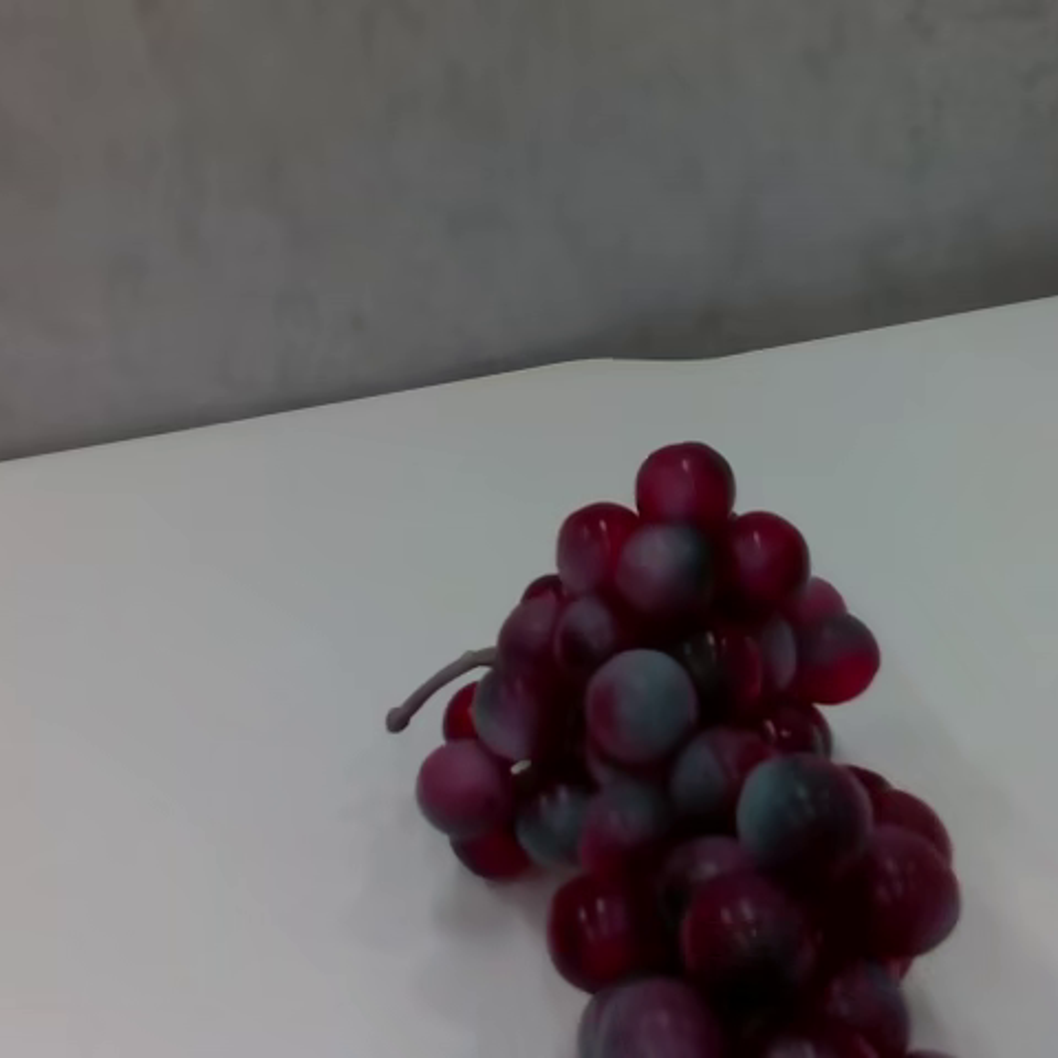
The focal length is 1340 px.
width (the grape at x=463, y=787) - 0.7 inches
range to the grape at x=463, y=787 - 9.7 inches
